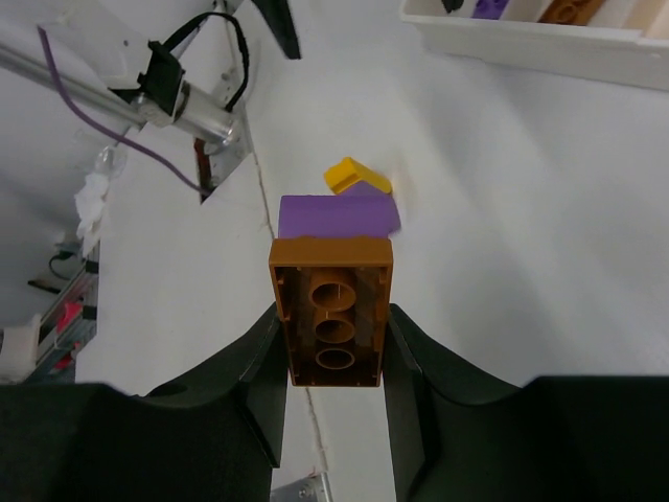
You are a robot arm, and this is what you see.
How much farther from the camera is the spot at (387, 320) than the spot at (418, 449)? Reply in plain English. I'd say 4.8 centimeters.
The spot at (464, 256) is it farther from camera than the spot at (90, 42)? No
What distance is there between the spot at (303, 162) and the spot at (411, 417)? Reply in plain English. The distance is about 43.5 centimeters.
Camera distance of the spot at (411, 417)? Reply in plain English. The depth is 8.5 centimeters.
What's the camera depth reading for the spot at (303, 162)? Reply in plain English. The spot at (303, 162) sits about 49.1 centimeters away.
